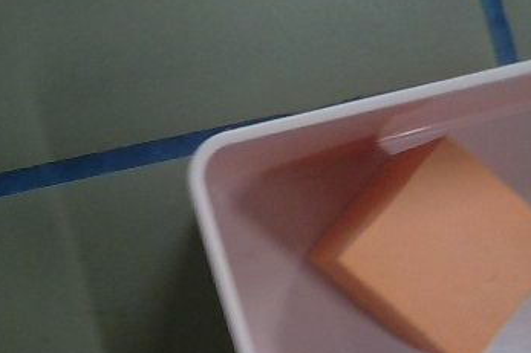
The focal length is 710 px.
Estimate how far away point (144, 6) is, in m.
0.313
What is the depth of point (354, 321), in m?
0.305
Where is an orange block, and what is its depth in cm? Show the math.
Position in the image: (438, 249)
Edge pixels: (365, 188), (513, 311)
Apparent size = sqrt((513 - 365)^2 + (311 - 188)^2) = 192 px
Actual size: about 7.2 cm
Depth = focal length * actual size / apparent size = 710 * 7.2 / 192 = 26.6 cm
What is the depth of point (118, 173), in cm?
30.9
